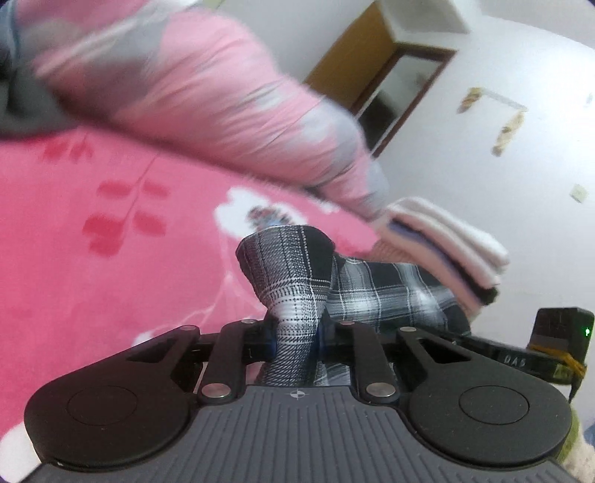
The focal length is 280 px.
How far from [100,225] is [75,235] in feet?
0.13

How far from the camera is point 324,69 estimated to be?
1.94m

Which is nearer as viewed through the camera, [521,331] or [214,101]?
[214,101]

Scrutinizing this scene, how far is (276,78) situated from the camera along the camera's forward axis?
0.60 m

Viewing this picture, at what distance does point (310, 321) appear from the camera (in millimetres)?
111

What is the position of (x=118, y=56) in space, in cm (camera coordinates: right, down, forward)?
(-29.2, -30.5, 29.9)

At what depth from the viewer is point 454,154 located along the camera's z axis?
159.2 centimetres

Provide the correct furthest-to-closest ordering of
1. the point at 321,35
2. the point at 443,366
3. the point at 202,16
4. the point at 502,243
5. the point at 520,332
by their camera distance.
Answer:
the point at 321,35
the point at 502,243
the point at 520,332
the point at 202,16
the point at 443,366

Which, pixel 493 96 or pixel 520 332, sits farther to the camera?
pixel 493 96

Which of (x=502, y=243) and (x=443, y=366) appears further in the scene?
(x=502, y=243)

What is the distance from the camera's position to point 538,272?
1043 millimetres

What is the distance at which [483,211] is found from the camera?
136.9 centimetres

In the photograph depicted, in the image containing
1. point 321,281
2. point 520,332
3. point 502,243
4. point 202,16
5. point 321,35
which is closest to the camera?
point 321,281

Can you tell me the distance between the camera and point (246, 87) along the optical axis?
487 mm

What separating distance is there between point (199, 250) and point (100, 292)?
15.4 centimetres

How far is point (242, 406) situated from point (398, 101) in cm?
302.5

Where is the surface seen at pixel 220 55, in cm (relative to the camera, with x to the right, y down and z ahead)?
(-15.2, -36.6, 43.2)

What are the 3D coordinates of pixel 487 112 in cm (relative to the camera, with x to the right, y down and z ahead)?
(128.8, -90.8, 142.9)

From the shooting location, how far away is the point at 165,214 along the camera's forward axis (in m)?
0.34

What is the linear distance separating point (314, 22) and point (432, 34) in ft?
3.94

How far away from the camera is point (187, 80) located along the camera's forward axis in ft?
1.31

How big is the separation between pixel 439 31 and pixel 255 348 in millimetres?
3131

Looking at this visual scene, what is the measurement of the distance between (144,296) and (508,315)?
1550 mm
